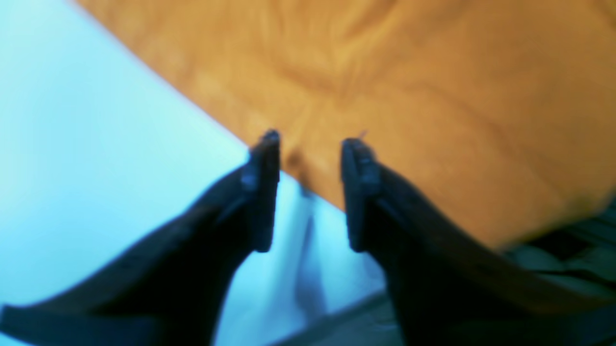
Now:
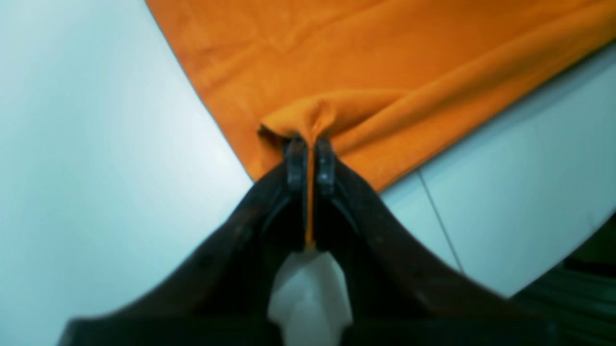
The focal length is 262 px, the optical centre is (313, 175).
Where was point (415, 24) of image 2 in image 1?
out of view
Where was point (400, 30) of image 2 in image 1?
out of view
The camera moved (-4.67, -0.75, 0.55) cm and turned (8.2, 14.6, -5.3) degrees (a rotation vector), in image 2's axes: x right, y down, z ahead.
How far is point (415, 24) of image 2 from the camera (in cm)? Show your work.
Match in image 1: out of view, so can't triangulate
Depth ≈ 18.5 cm
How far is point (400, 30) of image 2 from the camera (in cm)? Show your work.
Match in image 1: out of view, so can't triangulate
Depth ≈ 18.4 cm
